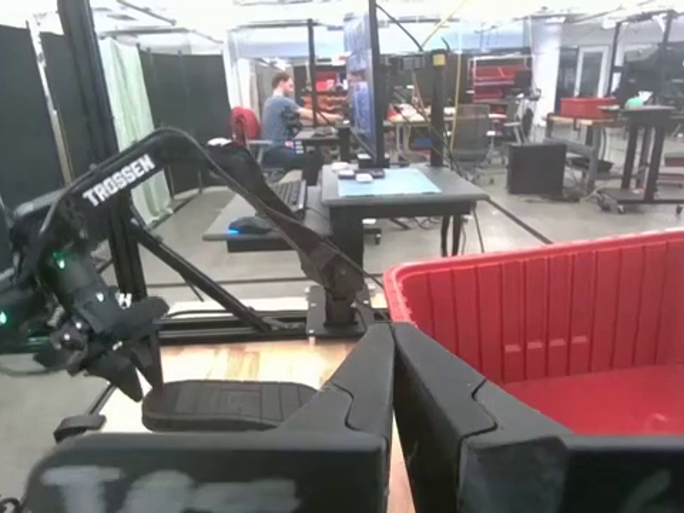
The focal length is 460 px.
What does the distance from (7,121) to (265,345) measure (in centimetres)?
324.6

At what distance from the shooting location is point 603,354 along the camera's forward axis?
0.651 metres

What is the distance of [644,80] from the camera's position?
4.616 m

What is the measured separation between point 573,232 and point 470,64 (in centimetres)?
236.7

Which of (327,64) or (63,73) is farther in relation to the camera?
(327,64)

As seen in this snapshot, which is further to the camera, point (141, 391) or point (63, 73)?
point (63, 73)

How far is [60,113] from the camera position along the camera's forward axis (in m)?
3.579

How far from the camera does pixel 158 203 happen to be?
185.63 inches

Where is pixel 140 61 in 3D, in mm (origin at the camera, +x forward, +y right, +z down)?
(4673, -2024, -1951)

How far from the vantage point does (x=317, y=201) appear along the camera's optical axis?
1489 mm

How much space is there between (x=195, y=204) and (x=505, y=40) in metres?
3.748

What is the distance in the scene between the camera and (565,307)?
0.626 metres

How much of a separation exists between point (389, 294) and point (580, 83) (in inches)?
209.72

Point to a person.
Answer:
(275, 106)

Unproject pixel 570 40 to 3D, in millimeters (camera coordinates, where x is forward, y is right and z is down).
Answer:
(4777, 2382, -2246)

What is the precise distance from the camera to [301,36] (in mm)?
4802

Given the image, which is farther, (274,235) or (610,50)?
(610,50)

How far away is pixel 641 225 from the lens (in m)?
3.578
